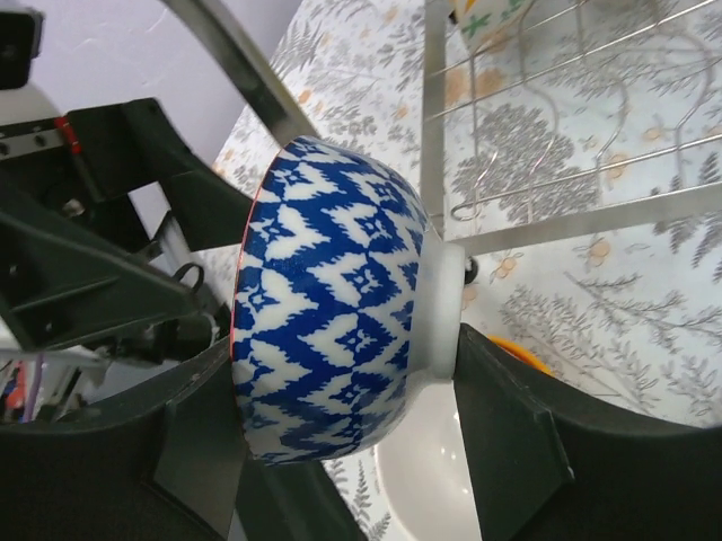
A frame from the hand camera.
How far away does the spot at pixel (560, 177) sit from the point where this was shot? Answer in a sentence.
Answer:
Along the camera's viewing axis, the spot at pixel (560, 177) is 310 mm out.
Do you think the spot at pixel (140, 357) or the spot at pixel (240, 100) is closer to the camera? Answer in a sentence.
Answer:
Of the spot at pixel (140, 357) and the spot at pixel (240, 100), the shallower in depth is the spot at pixel (140, 357).
Which of the spot at pixel (393, 494) and the spot at pixel (464, 121) is at the front, depth-wise? Answer in a sentence.
Answer:
Out of the spot at pixel (393, 494) and the spot at pixel (464, 121), closest to the camera is the spot at pixel (393, 494).
How far does the camera sit from the spot at pixel (340, 68)? Answer in a sentence.
Answer:
The z-distance from the camera to the spot at pixel (340, 68) is 536 mm.
Does the spot at pixel (354, 94) sit beyond the 280 mm mark from the camera? (Y/N)
Answer:
Y
How much distance lies between the spot at pixel (140, 357) and the spot at pixel (393, 494), point to point? Answer in a sentence.
Answer:
Measured point to point, the spot at pixel (140, 357) and the spot at pixel (393, 494) are 329 mm apart.
For the log: distance between the spot at pixel (240, 100) and the spot at pixel (354, 94)? Answer in a sentence.
Answer:
Measured in 3D, the distance from the spot at pixel (240, 100) to the spot at pixel (354, 94) is 298 mm.
